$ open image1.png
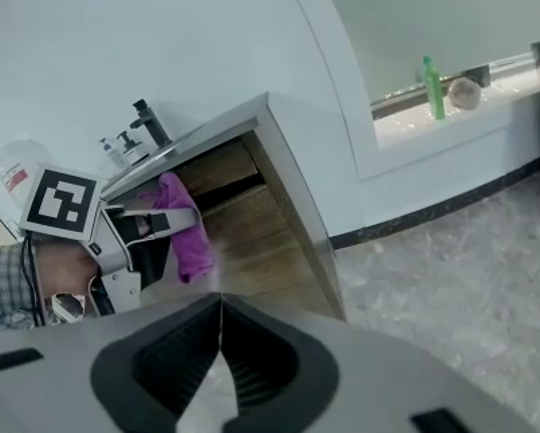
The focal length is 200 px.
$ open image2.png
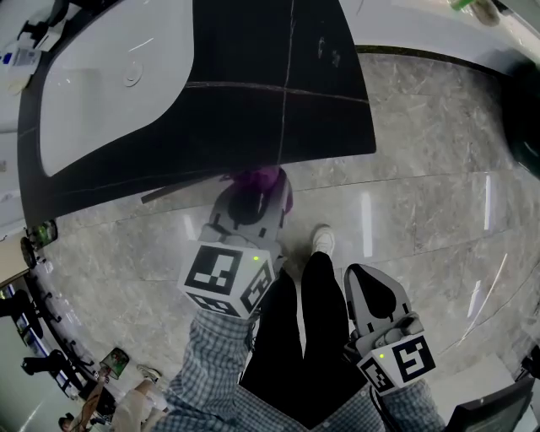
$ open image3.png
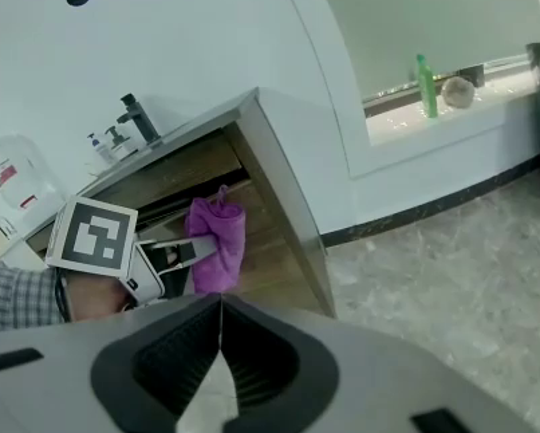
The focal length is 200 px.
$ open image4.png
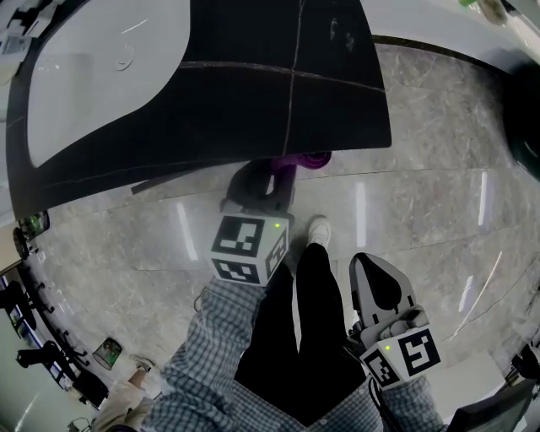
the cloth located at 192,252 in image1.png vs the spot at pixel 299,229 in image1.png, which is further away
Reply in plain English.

From the camera's viewpoint, the farther of the cloth located at 192,252 in image1.png and the spot at pixel 299,229 in image1.png is the spot at pixel 299,229 in image1.png.

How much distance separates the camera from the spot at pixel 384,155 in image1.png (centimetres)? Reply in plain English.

The camera is separated from the spot at pixel 384,155 in image1.png by 71.7 cm.

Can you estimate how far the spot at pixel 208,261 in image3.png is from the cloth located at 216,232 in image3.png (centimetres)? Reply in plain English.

From the cloth located at 216,232 in image3.png to the spot at pixel 208,261 in image3.png it is 4.1 cm.

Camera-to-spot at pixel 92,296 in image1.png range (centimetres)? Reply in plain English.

In camera coordinates, the spot at pixel 92,296 in image1.png has a depth of 13.6 cm.

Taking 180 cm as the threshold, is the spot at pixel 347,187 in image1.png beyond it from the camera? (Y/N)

N.

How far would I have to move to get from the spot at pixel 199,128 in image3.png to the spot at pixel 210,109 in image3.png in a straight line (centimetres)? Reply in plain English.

The estimated distance from the spot at pixel 210,109 in image3.png to the spot at pixel 199,128 in image3.png is 50.9 cm.

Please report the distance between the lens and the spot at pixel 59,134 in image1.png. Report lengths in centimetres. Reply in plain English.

The distance between the lens and the spot at pixel 59,134 in image1.png is 62.0 cm.

